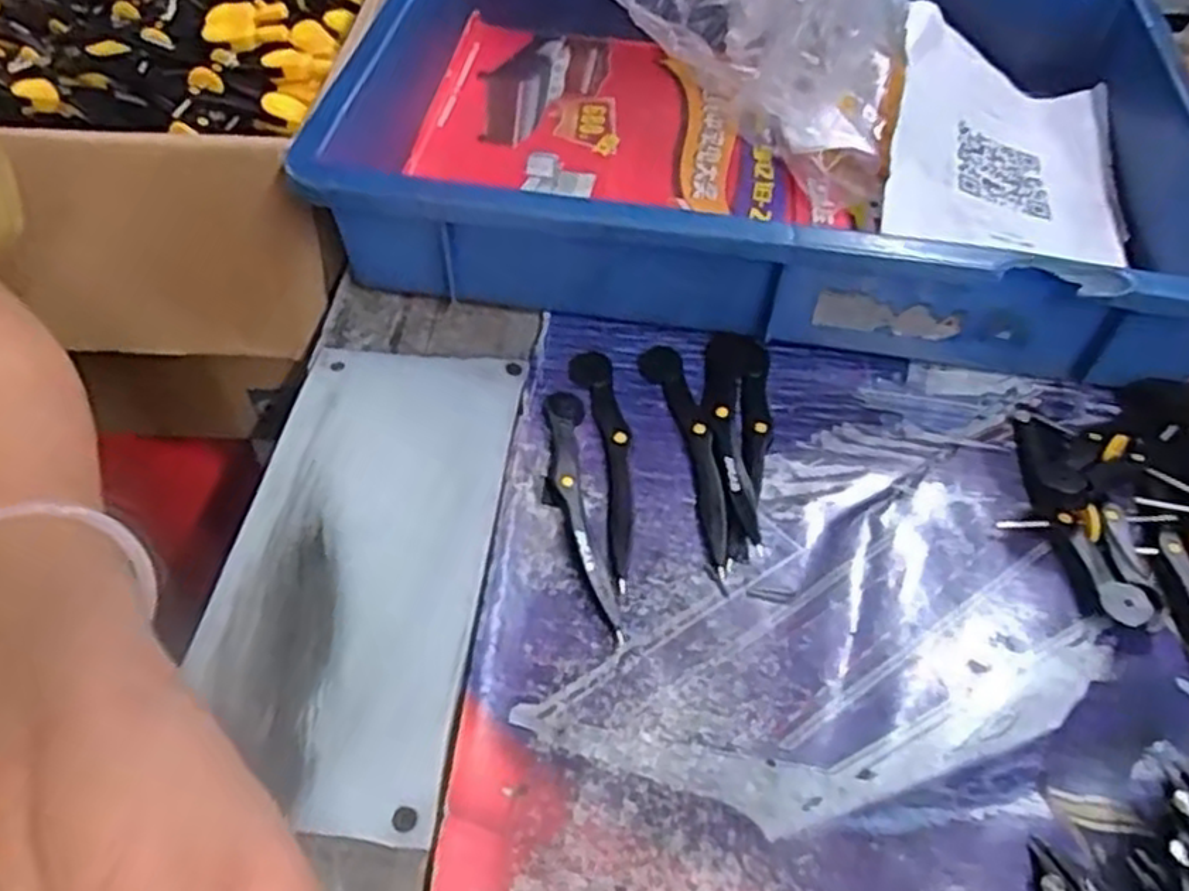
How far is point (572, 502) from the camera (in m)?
0.37
